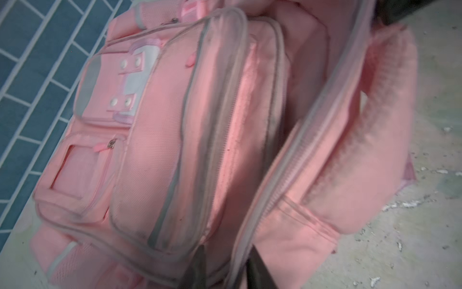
1. is the claw on the left of the zip slider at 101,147?
No.
2. With the bag at 223,147 as the goal, is the required motion of the zip slider to the left or to the right in the image?
Right.
3. Up or down: which image direction moves the gripper away from the bag at 223,147?
Down.
4. Does a forward move of 3.7 in take the gripper's fingertips past the zip slider?
No.
